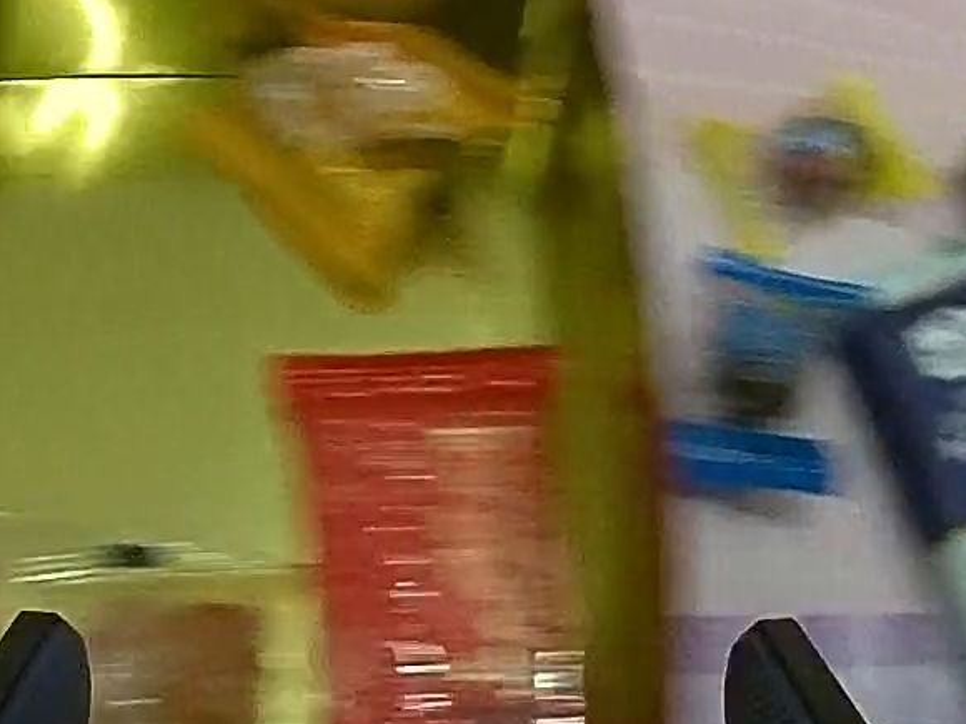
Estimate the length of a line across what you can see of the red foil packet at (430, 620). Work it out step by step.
Actual span ≈ 4.9 cm
Edges: (325, 625), (576, 615)
Apparent span = √((576 - 325)² + (625 - 615)²) = 251 px
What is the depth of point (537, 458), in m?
0.209
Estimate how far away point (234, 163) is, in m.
0.247
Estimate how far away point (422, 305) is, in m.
0.236
